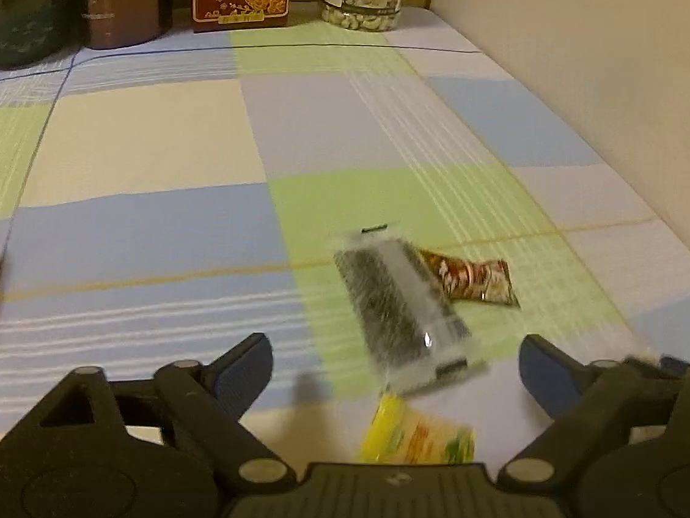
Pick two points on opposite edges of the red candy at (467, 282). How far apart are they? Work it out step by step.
Physical size ≈ 2.1 cm
Edges: (465, 301), (470, 260)
Apparent size = √((470 − 465)² + (301 − 260)²) = 41 px
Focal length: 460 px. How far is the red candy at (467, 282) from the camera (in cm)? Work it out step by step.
Distance = focal length × physical size ÷ apparent size = 460 × 2.1 ÷ 41 = 23.6 cm
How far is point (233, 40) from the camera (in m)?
0.420
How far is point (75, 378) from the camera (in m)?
0.078
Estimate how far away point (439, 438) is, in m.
0.169
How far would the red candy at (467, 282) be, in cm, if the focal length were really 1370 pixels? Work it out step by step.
Distance = focal length × physical size ÷ apparent size = 1370 × 2.1 ÷ 41 = 70.2 cm
